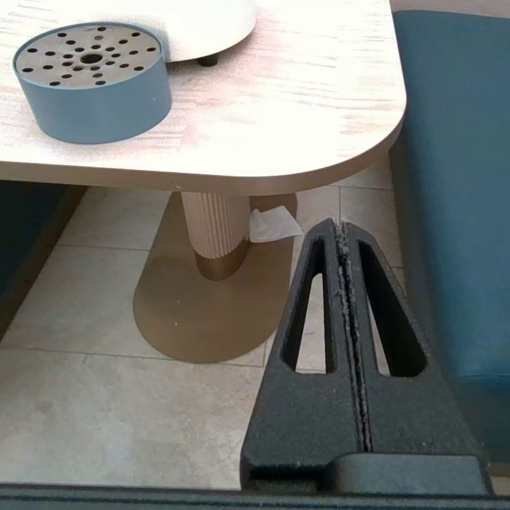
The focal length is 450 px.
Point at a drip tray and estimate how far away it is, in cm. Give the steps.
Position in the image: (91, 85)
Endpoints: (24, 92), (166, 74)
Size in pixels = √((166 - 24)² + (92 - 74)²) = 143 px
Real size ≈ 11.1 cm
Distance = focal length × real size / size in pixels = 450 × 11.1 / 143 = 34.9 cm
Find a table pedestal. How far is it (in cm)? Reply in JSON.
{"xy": [217, 234], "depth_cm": 108.3}
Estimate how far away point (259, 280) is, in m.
1.199
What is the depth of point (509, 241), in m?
0.703
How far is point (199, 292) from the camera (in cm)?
117.1
